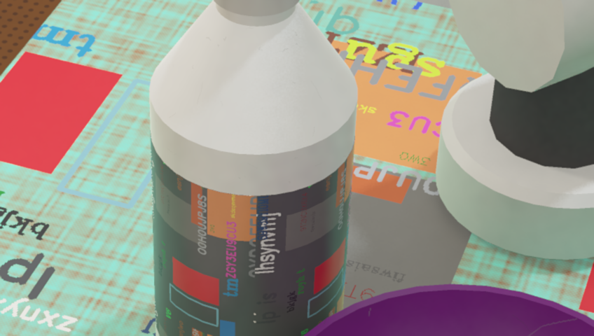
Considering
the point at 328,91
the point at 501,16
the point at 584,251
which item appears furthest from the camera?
the point at 584,251

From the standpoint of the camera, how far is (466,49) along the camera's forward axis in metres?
0.803

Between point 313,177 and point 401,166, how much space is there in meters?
0.177

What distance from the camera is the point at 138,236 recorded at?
69.5 cm

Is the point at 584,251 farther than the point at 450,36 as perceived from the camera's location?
No

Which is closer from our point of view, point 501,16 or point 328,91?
point 328,91

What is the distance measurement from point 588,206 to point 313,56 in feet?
0.549

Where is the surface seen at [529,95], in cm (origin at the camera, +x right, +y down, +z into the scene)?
(9.0, -2.8, 66.7)

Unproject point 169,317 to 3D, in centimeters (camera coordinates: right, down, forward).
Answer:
(-4.5, 5.3, 61.4)

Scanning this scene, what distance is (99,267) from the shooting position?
68.1 centimetres

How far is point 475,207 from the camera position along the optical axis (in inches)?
27.13

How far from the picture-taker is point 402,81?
2.565 ft

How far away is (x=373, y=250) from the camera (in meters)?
0.694

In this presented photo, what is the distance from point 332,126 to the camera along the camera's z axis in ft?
1.828

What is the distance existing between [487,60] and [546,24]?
45 millimetres

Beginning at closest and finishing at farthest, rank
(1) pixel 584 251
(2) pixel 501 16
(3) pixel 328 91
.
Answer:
1. (3) pixel 328 91
2. (2) pixel 501 16
3. (1) pixel 584 251

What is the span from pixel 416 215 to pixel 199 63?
7.36 inches

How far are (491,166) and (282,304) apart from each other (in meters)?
0.130

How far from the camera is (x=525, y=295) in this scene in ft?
2.017

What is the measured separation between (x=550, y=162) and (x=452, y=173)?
0.131 ft

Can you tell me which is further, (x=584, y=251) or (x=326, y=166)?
(x=584, y=251)

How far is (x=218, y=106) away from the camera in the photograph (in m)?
0.548

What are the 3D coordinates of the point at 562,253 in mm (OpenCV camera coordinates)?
(106, 34, 685)
